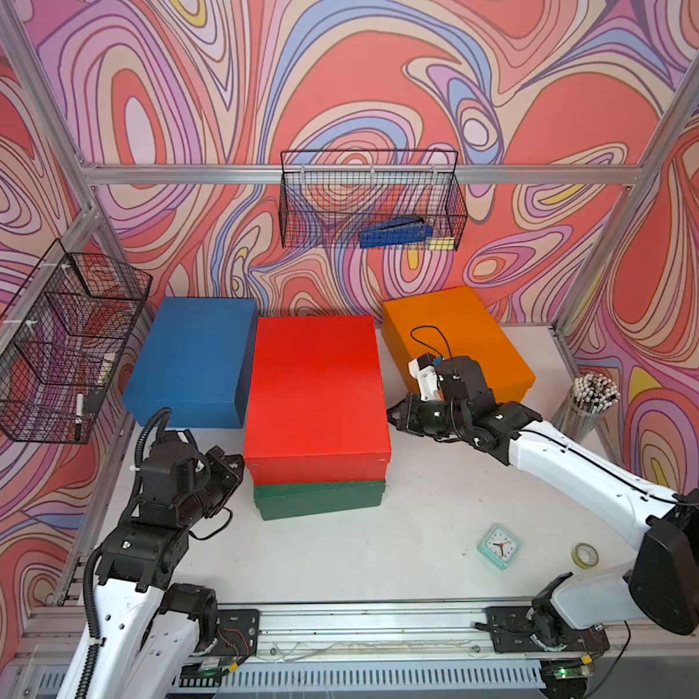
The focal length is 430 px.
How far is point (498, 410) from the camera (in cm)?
61.4
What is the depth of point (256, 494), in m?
0.79
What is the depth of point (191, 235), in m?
1.04
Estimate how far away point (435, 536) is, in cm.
86.5
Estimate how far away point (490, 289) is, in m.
1.17
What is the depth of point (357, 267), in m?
1.13
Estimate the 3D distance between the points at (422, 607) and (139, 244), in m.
1.02
